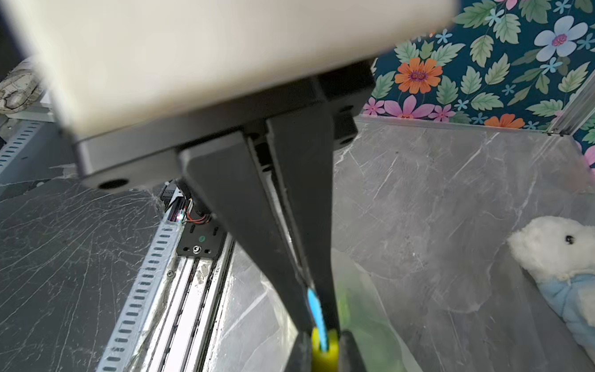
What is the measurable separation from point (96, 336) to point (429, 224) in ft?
1.842

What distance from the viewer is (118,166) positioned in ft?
0.289

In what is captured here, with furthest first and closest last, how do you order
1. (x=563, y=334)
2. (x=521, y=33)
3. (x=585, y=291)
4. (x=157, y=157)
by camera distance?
(x=521, y=33) > (x=563, y=334) > (x=585, y=291) > (x=157, y=157)

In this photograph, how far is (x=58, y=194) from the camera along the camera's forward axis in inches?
23.66

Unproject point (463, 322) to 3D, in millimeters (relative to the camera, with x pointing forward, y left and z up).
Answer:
(447, -258, -195)

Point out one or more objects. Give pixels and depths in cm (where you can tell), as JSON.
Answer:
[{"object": "blue strip", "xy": [313, 304], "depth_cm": 10.5}, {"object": "slider", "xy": [322, 357]}]

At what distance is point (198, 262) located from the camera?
51.7 centimetres

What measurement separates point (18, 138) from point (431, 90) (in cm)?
93.3

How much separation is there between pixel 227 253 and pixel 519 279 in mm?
494

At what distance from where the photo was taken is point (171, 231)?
550mm

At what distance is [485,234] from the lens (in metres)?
0.530

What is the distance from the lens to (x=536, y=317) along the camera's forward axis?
446mm

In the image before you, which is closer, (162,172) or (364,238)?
(162,172)

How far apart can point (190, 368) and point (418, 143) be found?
586mm

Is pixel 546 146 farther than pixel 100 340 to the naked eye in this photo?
Yes

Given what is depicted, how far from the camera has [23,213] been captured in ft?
1.889

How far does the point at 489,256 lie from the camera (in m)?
0.506

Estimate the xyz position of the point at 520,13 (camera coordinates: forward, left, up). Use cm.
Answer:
(53.1, -42.5, 30.7)
